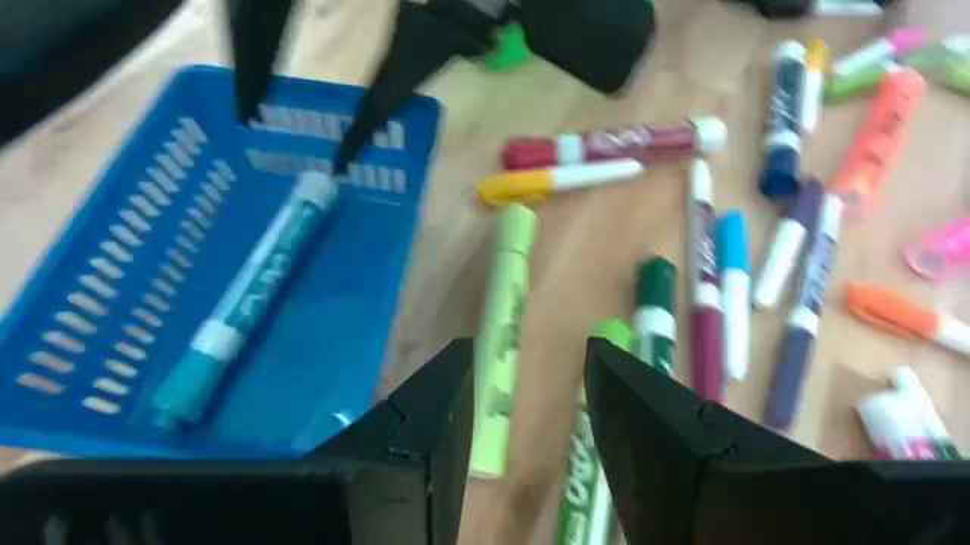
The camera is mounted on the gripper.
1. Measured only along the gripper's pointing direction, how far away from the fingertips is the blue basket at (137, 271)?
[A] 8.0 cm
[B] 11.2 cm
[A]
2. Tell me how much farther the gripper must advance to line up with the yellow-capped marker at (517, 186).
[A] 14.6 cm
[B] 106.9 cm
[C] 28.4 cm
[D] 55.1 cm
[A]
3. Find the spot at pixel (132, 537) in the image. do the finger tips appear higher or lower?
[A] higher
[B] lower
[A]
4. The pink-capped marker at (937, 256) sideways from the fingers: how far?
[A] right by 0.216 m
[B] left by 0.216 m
[A]
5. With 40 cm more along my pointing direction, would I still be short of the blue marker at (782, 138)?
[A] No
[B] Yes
[A]
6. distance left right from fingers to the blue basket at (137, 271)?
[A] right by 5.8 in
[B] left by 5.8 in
[B]
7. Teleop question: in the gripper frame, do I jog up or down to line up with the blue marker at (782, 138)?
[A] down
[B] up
[B]
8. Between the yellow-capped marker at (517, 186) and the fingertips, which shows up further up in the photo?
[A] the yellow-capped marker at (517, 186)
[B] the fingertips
[A]
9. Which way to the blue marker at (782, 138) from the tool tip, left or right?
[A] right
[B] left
[A]
